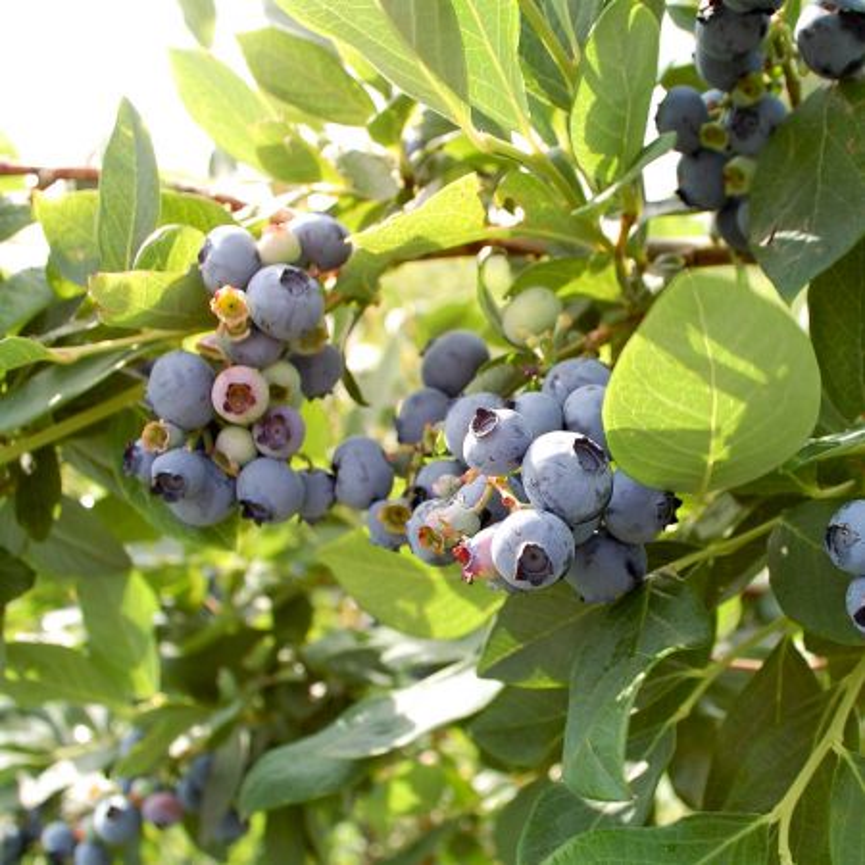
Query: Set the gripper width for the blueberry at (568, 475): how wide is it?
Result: 16 mm
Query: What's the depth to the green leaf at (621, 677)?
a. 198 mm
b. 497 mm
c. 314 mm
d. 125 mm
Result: c
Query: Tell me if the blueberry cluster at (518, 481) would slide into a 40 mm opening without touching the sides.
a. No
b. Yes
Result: a
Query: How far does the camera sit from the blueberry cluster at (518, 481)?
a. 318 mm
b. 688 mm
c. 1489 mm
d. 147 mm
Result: a
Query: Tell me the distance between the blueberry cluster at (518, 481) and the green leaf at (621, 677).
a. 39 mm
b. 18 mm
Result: a
